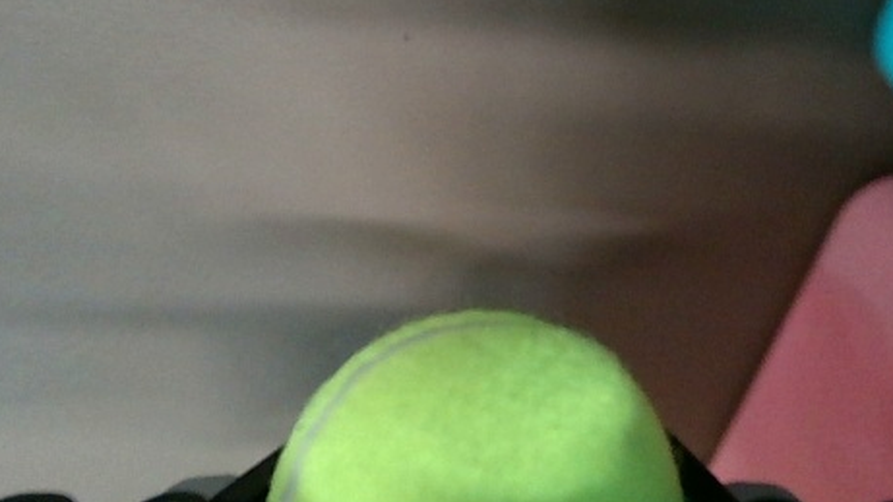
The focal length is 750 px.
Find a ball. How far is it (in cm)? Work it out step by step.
Position in the image: (477, 470)
Endpoints: (279, 463), (673, 463)
Span in pixels = 673 − 279 = 394 px
True span ≈ 5.7 cm
Depth = focal length × true span ÷ span in pixels = 750 × 5.7 ÷ 394 = 10.9 cm
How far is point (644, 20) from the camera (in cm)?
12.9
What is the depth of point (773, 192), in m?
0.153
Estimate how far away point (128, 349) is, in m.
0.155
